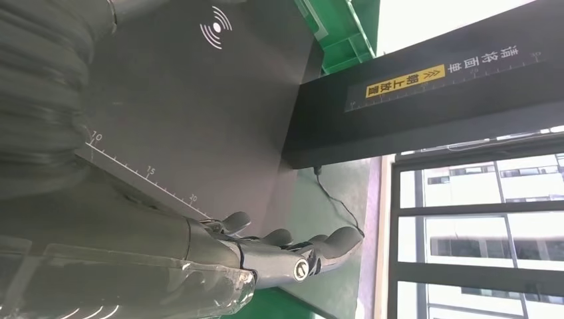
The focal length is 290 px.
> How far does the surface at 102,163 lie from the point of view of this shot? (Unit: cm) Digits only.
21.7
